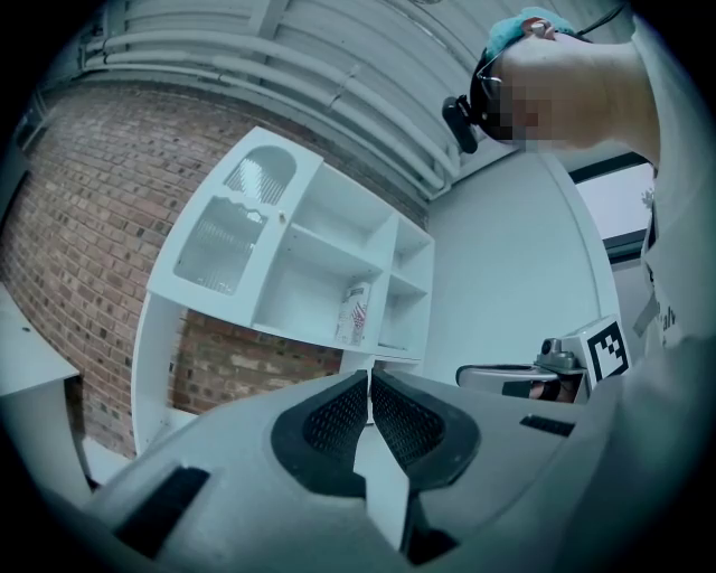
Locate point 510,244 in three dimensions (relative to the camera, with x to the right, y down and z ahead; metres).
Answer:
(0.642, -0.184, 0.567)

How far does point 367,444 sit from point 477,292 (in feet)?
2.38

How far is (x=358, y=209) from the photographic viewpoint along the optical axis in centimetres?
70.1

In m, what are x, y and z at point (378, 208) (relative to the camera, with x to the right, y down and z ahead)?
(0.083, -0.345, 0.695)

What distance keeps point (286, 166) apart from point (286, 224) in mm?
203

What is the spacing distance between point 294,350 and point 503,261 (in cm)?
92.7

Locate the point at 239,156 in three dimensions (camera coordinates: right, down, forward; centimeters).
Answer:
(-31.7, -34.9, 32.4)

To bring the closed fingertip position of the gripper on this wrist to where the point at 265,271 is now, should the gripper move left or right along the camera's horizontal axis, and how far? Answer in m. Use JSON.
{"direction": "left", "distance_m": 0.208}

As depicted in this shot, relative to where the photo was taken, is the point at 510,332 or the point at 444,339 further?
the point at 444,339

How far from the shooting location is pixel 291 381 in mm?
588

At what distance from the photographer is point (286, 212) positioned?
14.71 inches

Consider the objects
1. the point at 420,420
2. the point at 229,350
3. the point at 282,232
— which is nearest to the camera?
the point at 420,420

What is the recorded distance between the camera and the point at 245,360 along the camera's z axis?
0.52 meters

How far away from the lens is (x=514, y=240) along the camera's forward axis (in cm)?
55.8

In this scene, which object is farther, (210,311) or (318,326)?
(318,326)

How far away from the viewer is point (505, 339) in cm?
48.2

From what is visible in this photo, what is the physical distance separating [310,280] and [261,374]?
1.326 feet

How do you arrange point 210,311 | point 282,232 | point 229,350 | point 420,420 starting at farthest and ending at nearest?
point 229,350, point 282,232, point 210,311, point 420,420

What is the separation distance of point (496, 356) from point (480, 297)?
0.801 ft

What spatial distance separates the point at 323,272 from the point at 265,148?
0.46 meters

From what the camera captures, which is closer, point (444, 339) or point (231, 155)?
point (231, 155)

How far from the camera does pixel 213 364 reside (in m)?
0.46

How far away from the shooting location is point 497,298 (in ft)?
1.82

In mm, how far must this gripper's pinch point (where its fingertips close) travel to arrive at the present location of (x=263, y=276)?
314

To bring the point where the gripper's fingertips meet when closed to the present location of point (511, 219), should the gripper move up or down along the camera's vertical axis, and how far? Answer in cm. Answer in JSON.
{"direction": "up", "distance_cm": 36.2}

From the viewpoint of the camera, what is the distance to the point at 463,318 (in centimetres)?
63.7

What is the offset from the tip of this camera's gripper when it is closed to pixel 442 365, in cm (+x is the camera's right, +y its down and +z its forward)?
(33.6, 27.1, 51.6)
